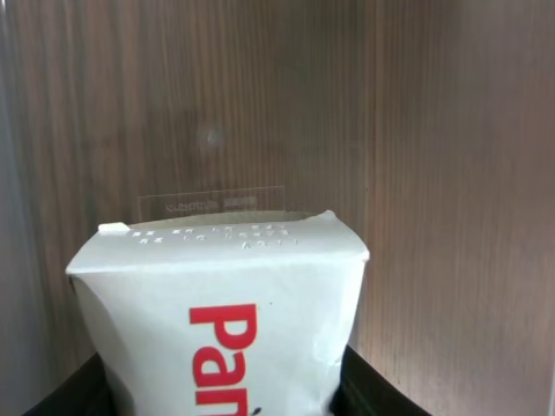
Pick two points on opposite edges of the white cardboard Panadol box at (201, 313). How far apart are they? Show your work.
True span: about 5.0 cm
Edge pixels: (83, 313), (354, 313)
Apparent span = 354 - 83 = 271 px
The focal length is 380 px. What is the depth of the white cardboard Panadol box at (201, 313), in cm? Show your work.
Distance from the camera = focal length * true span / apparent span = 380 * 5.0 / 271 = 7.0 cm
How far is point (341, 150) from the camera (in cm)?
13.2
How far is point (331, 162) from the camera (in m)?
0.13
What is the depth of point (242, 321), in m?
0.07
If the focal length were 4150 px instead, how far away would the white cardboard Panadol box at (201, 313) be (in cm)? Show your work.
Distance from the camera = focal length * true span / apparent span = 4150 * 5.0 / 271 = 76.6 cm
